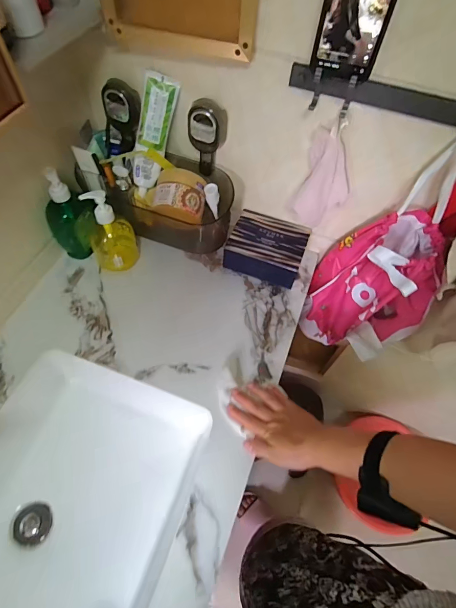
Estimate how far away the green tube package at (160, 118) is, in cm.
58.8
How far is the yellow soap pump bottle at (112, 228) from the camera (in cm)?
65.0
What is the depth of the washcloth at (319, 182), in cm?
57.2
